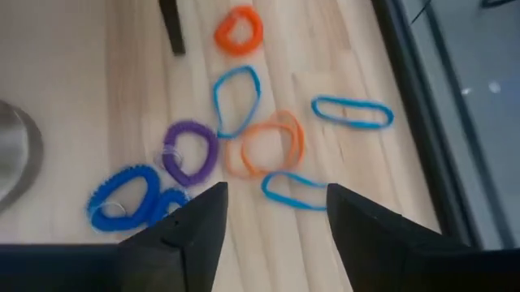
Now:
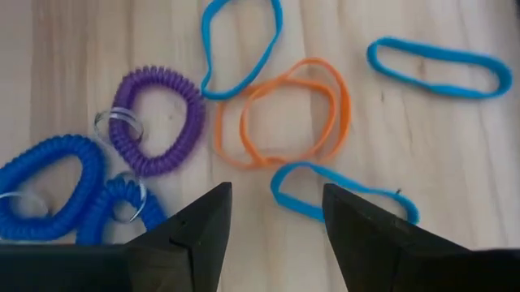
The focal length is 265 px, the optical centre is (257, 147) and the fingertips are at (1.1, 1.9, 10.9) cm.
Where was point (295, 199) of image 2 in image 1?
[277, 194]
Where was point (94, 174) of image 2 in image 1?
[155, 188]
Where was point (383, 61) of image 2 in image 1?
[321, 109]
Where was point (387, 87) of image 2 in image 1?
[324, 124]
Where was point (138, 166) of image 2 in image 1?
[182, 181]
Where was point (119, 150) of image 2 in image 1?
[169, 172]
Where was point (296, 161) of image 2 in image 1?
[275, 171]
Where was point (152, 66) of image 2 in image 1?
[184, 120]
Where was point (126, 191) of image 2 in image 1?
[175, 196]
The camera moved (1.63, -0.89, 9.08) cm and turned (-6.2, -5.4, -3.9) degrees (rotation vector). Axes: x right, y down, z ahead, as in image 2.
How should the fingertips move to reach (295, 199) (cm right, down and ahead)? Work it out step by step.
Match in image 1: (277, 194)
Lens distortion: small
With the camera's turn undone = (277, 194) rotated by (6.2, 5.4, 3.9) degrees = (300, 167)
Shift in y = 167 - 199 = -32 px
Pixels from centre = 167 - 147 = 20 px
Depth = (focal length * move down - pixels from centre * move ahead) / shift = (265 * (-0.89) - 20 * 9.08) / (-32) = (-235.85 - 181.6) / (-32) = -417.45 / (-32) = 13.0 cm
Right of the camera = (x - centre x) * depth / focal length = (295 - 257) * 13.0 / 265 = 1.9 cm
Down from the camera = (y - centre y) * depth / focal length = (199 - 147) * 13.0 / 265 = 2.6 cm
From the fingertips = (right, down, depth) - fingertips = (1.9, 2.6, 13.0) - (1.1, 1.9, 10.9) = (0.8, 0.7, 2.1) cm
Between the fingers? no
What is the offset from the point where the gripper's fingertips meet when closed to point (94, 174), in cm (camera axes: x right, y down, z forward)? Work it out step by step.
Match in image 1: (155, 188)
Lens distortion: small
With the camera's turn undone = (155, 188) rotated by (6.2, 5.4, 3.9) degrees = (182, 152)
Shift in x = 182 - 94 = 88 px
Pixels from centre = 182 - 257 = -75 px
Depth = (focal length * move right - pixels from centre * move ahead) / shift = (265 * 1.63 - (-75) * 9.08) / 88 = (431.95 - (-681)) / 88 = 1112.95 / 88 = 12.6 cm
Right of the camera = (x - centre x) * depth / focal length = (94 - 257) * 12.6 / 265 = -7.8 cm
Down from the camera = (y - centre y) * depth / focal length = (174 - 147) * 12.6 / 265 = 1.3 cm
From the fingertips = (right, down, depth) - fingertips = (-7.8, 1.3, 12.6) - (1.1, 1.9, 10.9) = (-8.9, -0.6, 1.7) cm
Between the fingers? no
